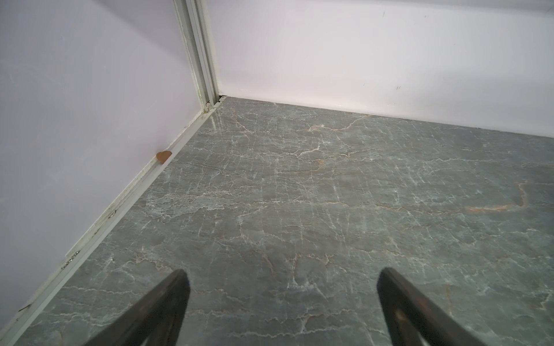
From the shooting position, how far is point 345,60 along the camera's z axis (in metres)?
0.364

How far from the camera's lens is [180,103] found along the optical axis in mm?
379

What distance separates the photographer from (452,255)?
196 mm

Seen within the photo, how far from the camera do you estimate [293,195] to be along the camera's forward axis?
0.246 metres

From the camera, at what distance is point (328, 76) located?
38.6 cm

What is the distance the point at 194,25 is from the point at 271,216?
35.5 centimetres

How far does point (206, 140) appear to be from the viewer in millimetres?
320

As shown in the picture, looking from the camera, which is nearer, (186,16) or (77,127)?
(77,127)

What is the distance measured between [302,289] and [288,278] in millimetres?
15

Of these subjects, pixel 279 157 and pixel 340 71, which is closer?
pixel 279 157

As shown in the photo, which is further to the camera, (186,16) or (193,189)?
(186,16)

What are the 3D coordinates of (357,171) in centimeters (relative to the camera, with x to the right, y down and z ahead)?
(11.1, 0.2, 27.4)

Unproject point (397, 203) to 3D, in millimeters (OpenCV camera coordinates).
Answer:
(145, 37, 239)

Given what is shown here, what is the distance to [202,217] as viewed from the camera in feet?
0.732

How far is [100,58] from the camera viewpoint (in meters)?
0.238

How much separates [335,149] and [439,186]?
5.61 inches

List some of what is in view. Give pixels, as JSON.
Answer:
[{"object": "small brown chip", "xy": [164, 156]}]

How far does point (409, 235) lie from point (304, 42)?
337 millimetres
